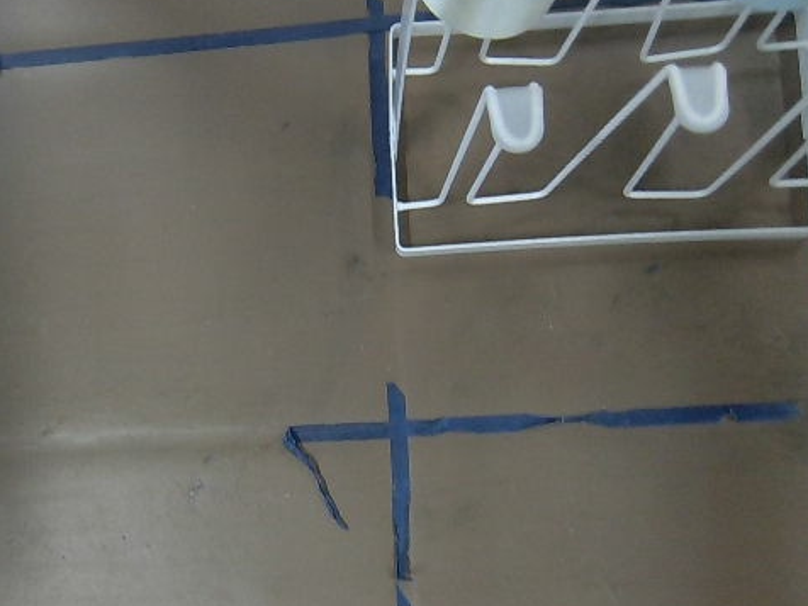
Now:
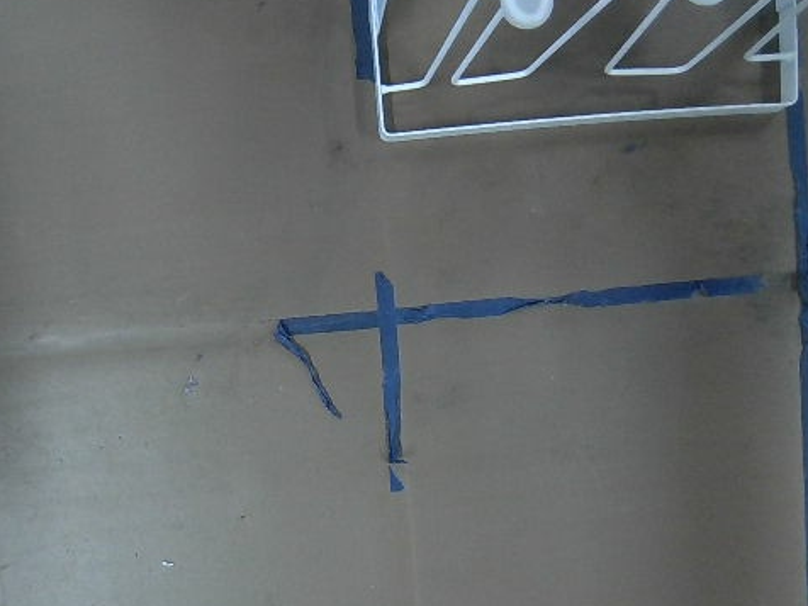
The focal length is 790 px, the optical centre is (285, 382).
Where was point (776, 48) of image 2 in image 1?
[804, 174]
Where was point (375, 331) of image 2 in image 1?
[386, 442]
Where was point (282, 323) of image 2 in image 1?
[292, 430]
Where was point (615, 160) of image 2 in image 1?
[635, 280]
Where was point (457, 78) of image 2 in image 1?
[472, 198]
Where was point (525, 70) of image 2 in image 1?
[541, 191]
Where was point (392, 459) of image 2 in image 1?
[400, 575]
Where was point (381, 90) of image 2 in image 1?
[397, 207]
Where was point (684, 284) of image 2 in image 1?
[711, 408]
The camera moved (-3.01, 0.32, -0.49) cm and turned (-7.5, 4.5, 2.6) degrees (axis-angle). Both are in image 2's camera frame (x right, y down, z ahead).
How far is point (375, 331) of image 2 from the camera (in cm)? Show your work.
Same point in image 1: (386, 442)
Lens distortion: small
Corrected for the turn = (386, 442) rotated by (7.5, -4.5, -2.6) degrees = (324, 335)
Disparity in x = 324 - 375 = -51 px
Pixels from centre = 324 - 285 = 39 px
Depth = (focal length · move right - pixels from centre · move ahead) / disparity = (790 · (-3.01) - 39 · (-0.49)) / (-51) = (-2377.9 - (-19.11)) / (-51) = -2358.79 / (-51) = 46.3 cm
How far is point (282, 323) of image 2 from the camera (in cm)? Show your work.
Same point in image 1: (292, 430)
Lens distortion: small
Corrected for the turn = (292, 430) rotated by (7.5, -4.5, -2.6) degrees = (230, 327)
Disparity in x = 230 - 282 = -52 px
Pixels from centre = 230 - 285 = -55 px
Depth = (focal length · move right - pixels from centre · move ahead) / disparity = (790 · (-3.01) - (-55) · (-0.49)) / (-52) = (-2377.9 - 26.95) / (-52) = -2404.85 / (-52) = 46.2 cm
